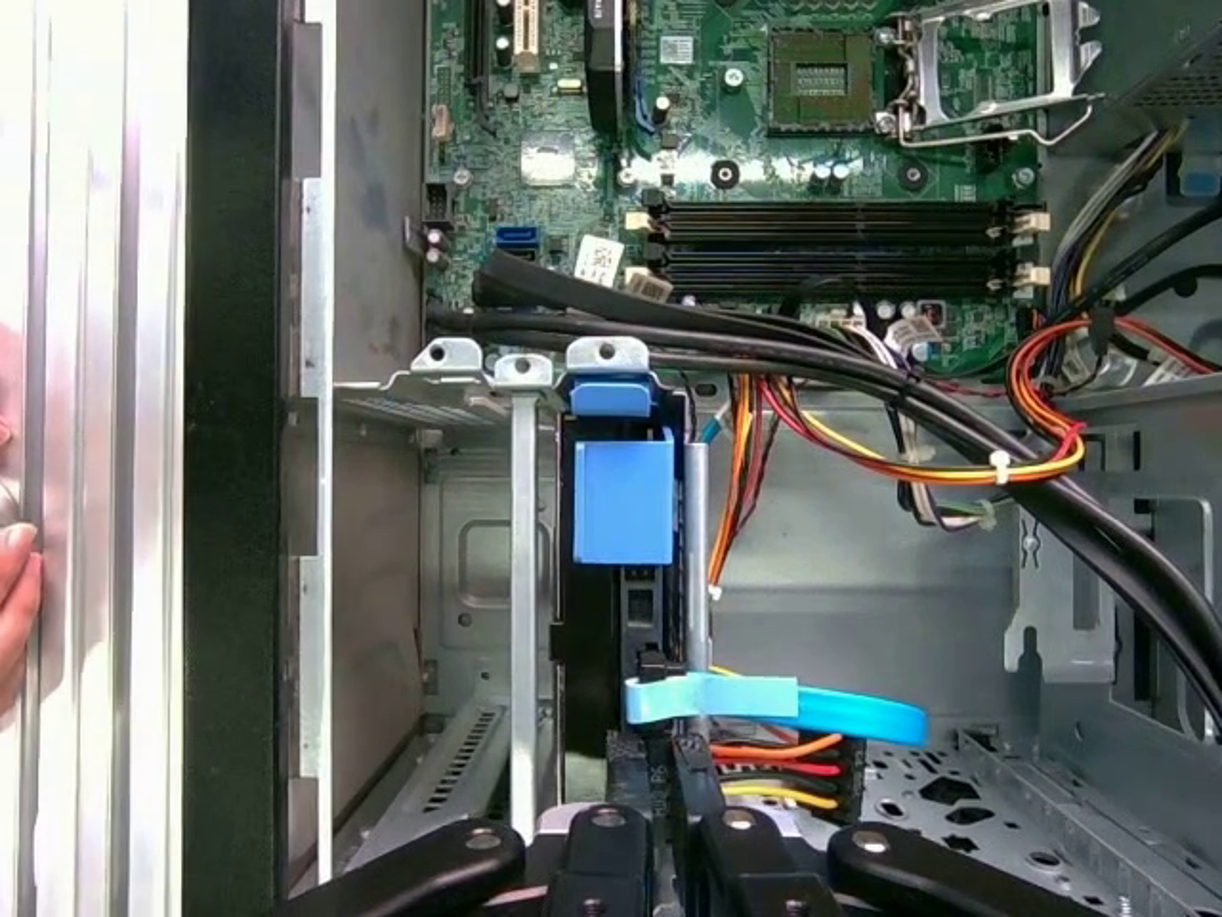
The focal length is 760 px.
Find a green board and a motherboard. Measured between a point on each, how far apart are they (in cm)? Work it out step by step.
Green board: at (569, 191), depth ~ 30.1 cm
Motherboard: at (680, 151), depth ~ 30.1 cm
Gap in the image plane ~ 4.7 cm
Depth gap = 30.1 - 30.1 = 0.0 cm
Total distance = sqrt(gap in the image plane**2 + depth gap**2) = sqrt(4.7**2 + 0.0**2) = 4.7 cm
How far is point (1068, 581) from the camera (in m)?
0.25
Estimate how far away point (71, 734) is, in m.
0.32
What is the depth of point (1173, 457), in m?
0.23
